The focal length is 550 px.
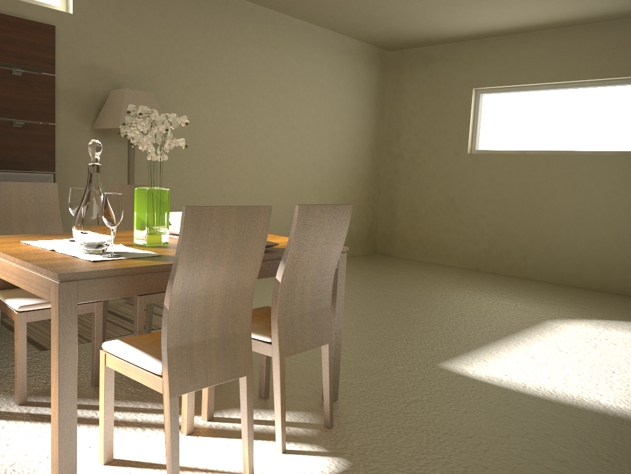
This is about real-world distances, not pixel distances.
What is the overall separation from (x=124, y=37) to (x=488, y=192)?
15.3 ft

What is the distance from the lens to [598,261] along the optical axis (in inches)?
245

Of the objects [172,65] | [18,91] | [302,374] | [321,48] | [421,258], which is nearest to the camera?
[302,374]

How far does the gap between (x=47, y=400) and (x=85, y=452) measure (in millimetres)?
593

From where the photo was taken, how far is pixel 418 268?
284 inches

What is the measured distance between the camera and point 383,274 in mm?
6551

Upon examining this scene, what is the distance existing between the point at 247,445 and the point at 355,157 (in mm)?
6035

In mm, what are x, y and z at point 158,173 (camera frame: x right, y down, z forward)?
(-1562, -635, 5444)

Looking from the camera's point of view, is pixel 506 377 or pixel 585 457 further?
pixel 506 377

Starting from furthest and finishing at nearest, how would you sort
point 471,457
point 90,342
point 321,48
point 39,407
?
point 321,48 > point 90,342 > point 39,407 > point 471,457

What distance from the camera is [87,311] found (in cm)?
273

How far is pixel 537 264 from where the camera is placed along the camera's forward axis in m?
6.69

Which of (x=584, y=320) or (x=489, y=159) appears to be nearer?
(x=584, y=320)

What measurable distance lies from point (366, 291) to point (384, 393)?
266 centimetres

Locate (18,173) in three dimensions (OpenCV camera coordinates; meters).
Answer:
(-2.25, -0.48, 4.14)

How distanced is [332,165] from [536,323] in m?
3.62

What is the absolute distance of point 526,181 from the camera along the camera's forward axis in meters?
6.73

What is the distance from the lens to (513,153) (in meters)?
6.92

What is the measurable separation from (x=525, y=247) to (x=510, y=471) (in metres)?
5.01

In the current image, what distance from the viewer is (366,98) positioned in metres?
7.73

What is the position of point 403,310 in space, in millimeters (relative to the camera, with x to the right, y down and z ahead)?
(774, 644, 4818)

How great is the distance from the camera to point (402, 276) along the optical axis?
6492 millimetres

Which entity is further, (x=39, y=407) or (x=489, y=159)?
(x=489, y=159)
